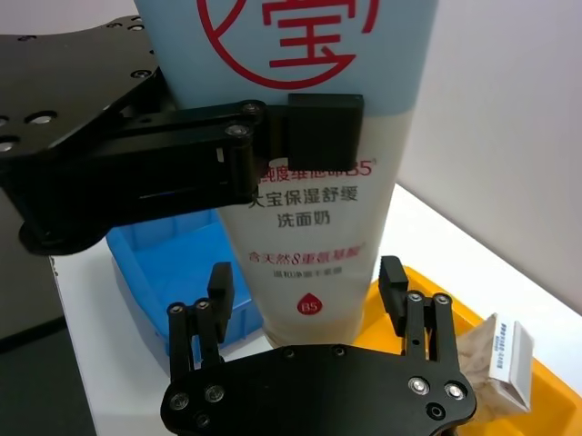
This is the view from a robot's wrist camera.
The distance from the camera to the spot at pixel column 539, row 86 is 380 mm.
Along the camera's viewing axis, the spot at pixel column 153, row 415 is 290 mm out.
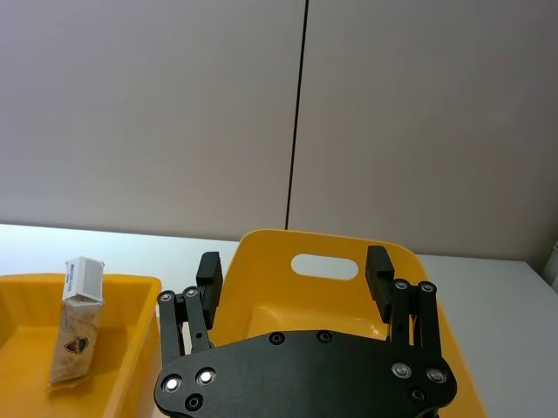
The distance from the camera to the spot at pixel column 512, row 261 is 584 mm.
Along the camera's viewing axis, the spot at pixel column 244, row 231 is 585 mm out.
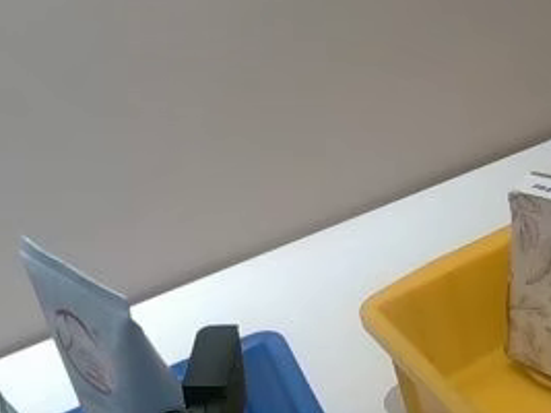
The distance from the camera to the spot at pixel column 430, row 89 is 614 mm.
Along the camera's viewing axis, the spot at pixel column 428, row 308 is 427 mm out.
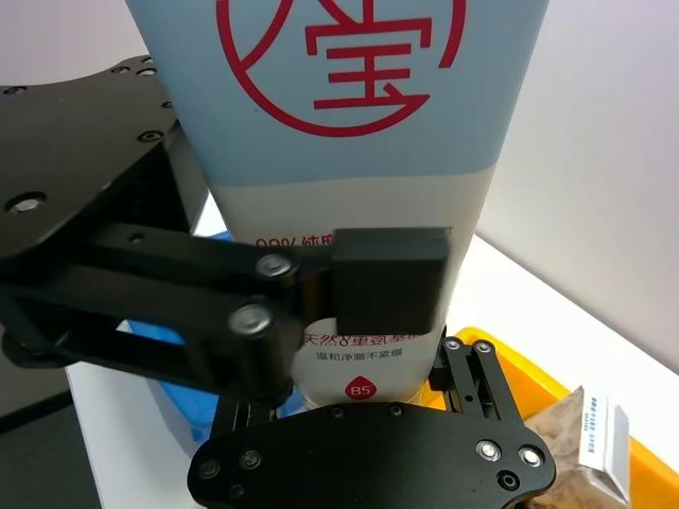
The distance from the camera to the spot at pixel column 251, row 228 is 87 mm.
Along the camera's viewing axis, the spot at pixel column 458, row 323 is 446 mm out.
